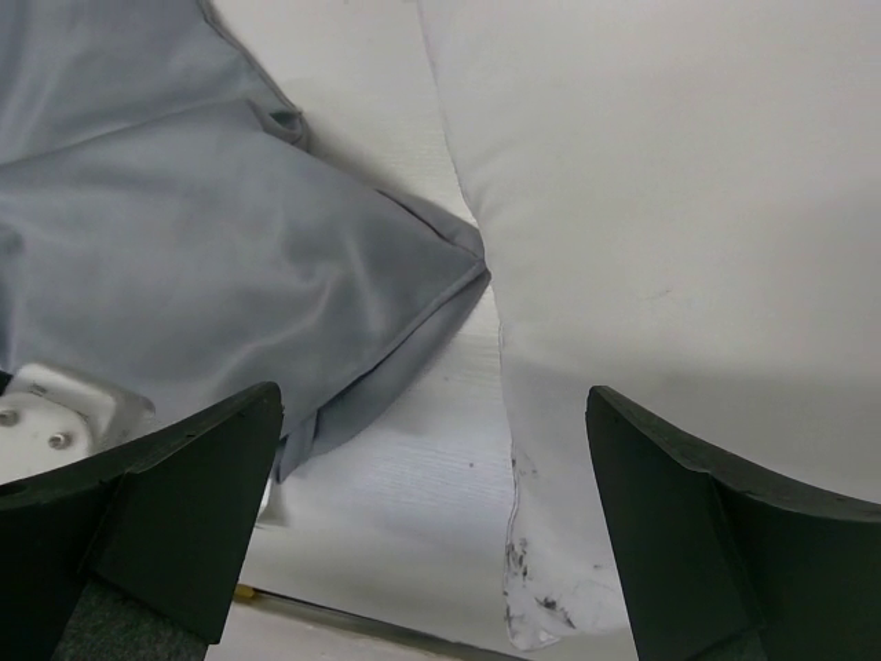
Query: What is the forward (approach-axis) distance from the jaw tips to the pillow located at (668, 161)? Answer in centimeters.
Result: 5.7 cm
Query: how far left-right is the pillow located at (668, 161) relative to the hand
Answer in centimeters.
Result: 6.8 cm to the right
